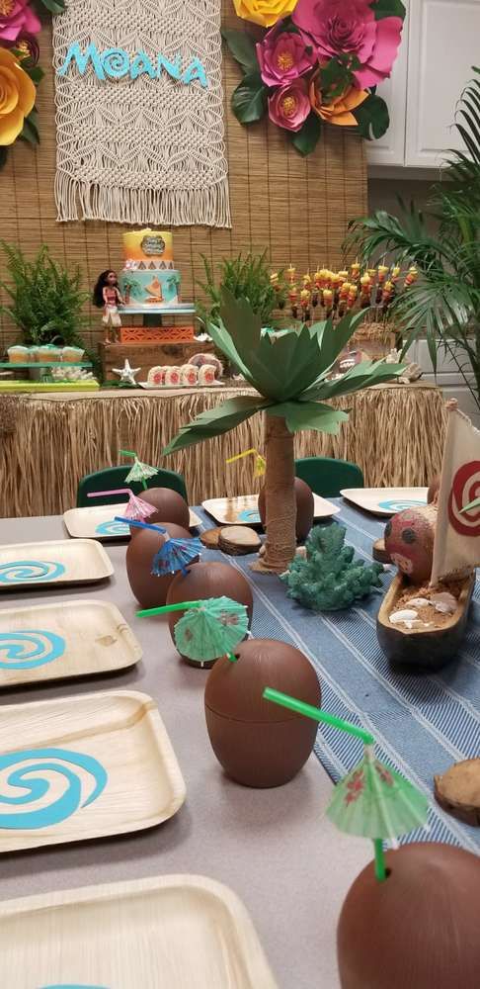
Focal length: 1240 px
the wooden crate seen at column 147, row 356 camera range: 137.2 inches
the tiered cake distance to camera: 135.6 inches
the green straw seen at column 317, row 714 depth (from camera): 33.5 inches
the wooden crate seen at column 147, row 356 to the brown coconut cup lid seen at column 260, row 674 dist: 98.0 inches
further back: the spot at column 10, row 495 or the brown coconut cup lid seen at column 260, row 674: the spot at column 10, row 495
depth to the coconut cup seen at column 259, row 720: 41.6 inches
